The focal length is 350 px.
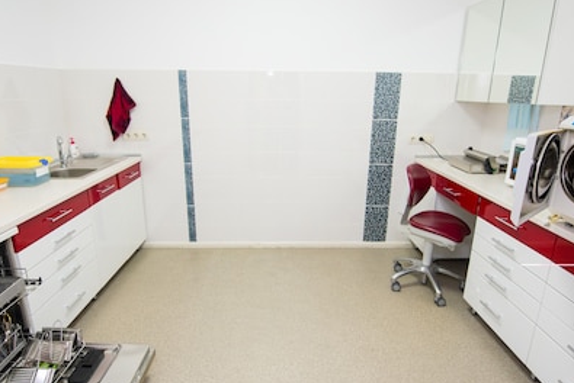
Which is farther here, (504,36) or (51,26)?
(51,26)

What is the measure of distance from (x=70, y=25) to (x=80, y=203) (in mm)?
1730

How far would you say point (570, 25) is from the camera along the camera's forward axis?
83.2 inches

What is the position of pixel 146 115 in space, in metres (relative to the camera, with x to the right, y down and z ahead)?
(-1.27, -0.68, 3.17)

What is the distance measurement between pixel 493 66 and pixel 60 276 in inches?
129

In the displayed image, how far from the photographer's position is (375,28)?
3.09 metres

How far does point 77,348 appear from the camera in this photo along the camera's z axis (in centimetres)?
178

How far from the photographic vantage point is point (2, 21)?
2457mm

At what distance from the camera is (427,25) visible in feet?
10.1

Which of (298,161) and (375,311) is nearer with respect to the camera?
(375,311)

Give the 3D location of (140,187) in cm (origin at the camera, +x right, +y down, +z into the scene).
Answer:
(-136, -3, 327)

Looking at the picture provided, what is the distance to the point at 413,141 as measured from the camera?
10.8 feet

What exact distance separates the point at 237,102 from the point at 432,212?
75.3 inches

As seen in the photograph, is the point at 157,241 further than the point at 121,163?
Yes

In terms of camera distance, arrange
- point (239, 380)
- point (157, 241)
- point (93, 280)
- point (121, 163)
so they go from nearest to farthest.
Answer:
point (239, 380) < point (93, 280) < point (121, 163) < point (157, 241)

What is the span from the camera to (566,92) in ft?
7.28

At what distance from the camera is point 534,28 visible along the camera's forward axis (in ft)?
7.38

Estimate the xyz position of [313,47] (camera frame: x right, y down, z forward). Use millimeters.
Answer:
(227, -1265, 3117)

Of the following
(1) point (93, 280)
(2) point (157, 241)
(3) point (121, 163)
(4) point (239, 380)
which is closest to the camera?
(4) point (239, 380)

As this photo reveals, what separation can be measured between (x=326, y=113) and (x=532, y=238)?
1915mm

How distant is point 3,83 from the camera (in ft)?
7.95

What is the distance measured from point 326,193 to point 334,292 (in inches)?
39.6

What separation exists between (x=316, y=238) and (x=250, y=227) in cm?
66
